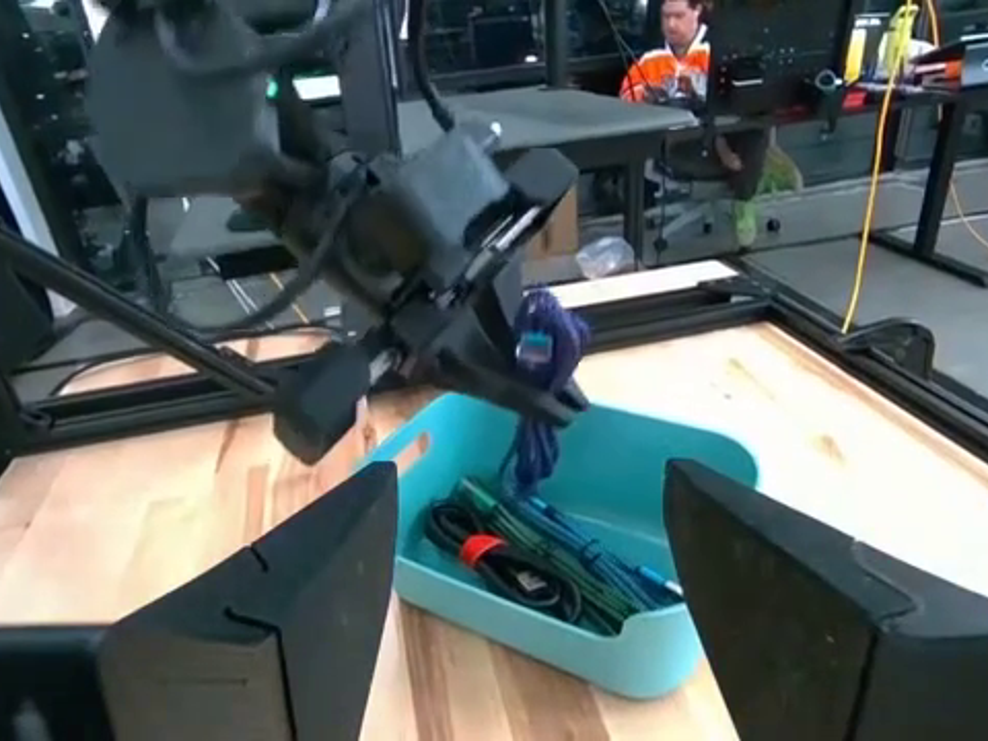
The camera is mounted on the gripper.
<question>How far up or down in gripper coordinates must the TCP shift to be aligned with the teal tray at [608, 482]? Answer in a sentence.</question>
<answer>In the tool frame, the vertical correction needed to align with the teal tray at [608, 482] is 16.1 centimetres down.</answer>
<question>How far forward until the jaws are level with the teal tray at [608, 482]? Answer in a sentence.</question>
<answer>The forward distance from the fingertips along the gripper's axis to the teal tray is 27.7 centimetres.</answer>
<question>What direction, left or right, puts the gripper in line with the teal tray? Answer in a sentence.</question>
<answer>With the gripper as reference, the teal tray sits to the right.</answer>
